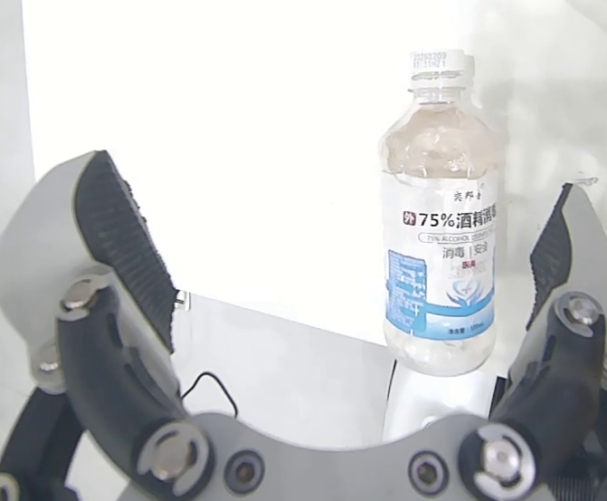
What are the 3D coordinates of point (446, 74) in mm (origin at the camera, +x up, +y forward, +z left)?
(87, 203, -72)

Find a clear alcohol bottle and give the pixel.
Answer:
(442,229)

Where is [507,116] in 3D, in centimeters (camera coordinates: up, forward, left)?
(7.8, 23.8, -12.1)

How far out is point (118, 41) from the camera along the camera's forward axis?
0.311 meters

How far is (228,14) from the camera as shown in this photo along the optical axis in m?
0.273

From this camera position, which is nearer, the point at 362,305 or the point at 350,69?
the point at 350,69

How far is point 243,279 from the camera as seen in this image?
356mm

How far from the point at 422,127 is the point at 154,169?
22.7 centimetres

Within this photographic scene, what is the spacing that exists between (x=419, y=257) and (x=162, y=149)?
0.220 metres

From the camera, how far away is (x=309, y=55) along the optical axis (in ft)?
0.871

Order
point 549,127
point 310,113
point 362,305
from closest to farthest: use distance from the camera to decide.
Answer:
point 549,127 → point 310,113 → point 362,305

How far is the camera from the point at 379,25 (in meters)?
0.243

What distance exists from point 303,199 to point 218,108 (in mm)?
90

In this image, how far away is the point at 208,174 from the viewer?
32.9 cm

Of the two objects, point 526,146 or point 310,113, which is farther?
point 310,113

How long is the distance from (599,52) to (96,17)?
34.4 centimetres

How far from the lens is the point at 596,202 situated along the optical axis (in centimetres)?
24.0

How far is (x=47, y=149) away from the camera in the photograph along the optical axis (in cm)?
37.7
